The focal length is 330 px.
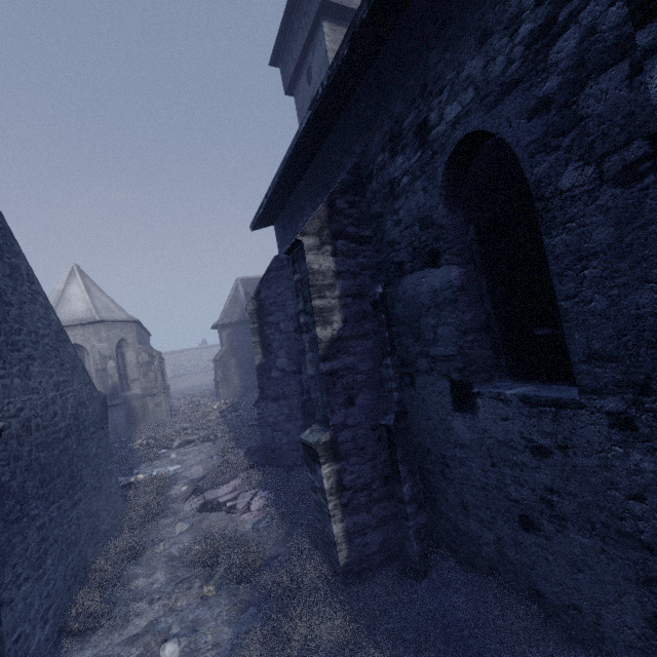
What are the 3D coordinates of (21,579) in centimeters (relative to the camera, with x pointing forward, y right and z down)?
(401, -375, 306)

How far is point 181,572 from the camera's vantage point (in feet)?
18.7

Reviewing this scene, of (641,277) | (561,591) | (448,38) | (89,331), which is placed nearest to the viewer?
(641,277)

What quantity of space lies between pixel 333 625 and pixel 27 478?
174 inches

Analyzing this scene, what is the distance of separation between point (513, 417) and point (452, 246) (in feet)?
6.50

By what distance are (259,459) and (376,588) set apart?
6585mm

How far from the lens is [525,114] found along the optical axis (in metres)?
2.82

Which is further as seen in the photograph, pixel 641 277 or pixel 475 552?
pixel 475 552

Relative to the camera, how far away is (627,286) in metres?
2.35

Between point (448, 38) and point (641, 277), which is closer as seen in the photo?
point (641, 277)

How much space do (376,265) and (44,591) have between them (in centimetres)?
648

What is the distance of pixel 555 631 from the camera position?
322 cm

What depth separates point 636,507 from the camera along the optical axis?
2.48 m

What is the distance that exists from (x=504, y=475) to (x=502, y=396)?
0.88 metres

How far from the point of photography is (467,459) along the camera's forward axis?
3.98 m

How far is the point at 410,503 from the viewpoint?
184 inches

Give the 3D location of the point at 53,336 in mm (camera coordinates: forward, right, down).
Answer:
(5949, -4973, 139)

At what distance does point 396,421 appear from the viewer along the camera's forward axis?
479cm

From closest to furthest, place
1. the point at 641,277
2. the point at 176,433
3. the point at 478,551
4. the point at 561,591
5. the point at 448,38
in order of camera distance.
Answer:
the point at 641,277 < the point at 561,591 < the point at 448,38 < the point at 478,551 < the point at 176,433

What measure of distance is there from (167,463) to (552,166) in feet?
48.4

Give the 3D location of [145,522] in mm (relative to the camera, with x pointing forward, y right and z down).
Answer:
(7828, -4367, 4611)

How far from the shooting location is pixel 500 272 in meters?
3.66
